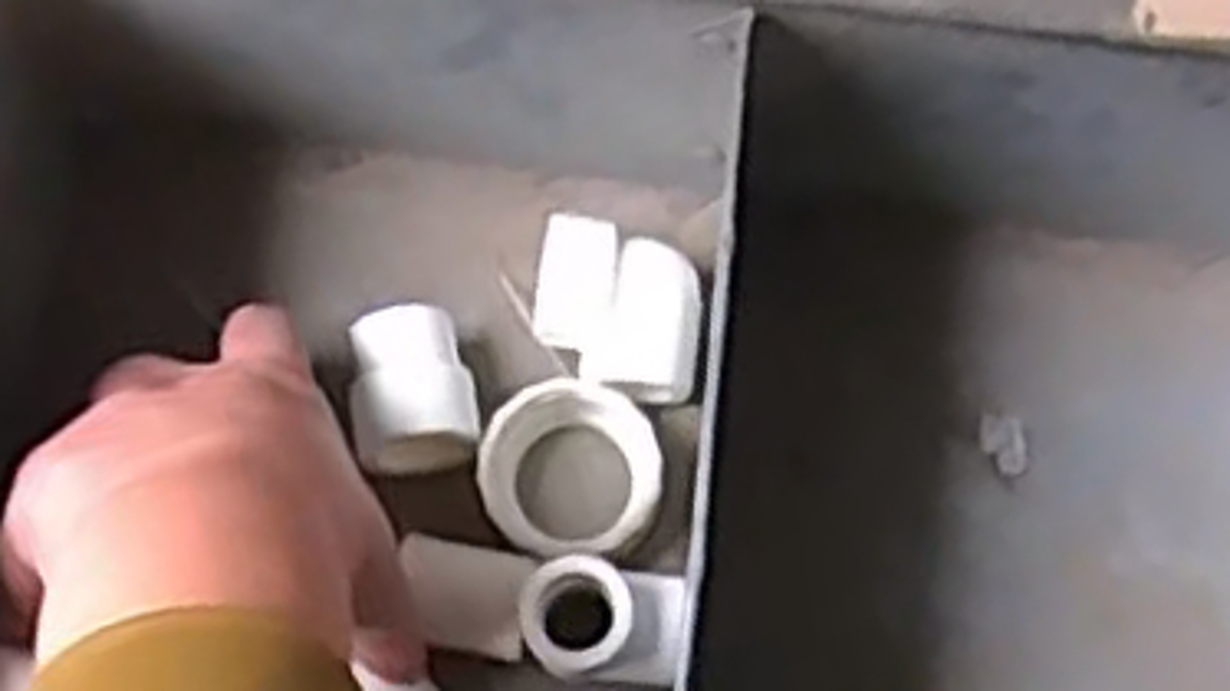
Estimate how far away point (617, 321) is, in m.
0.50
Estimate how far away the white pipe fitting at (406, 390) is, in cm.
51.9
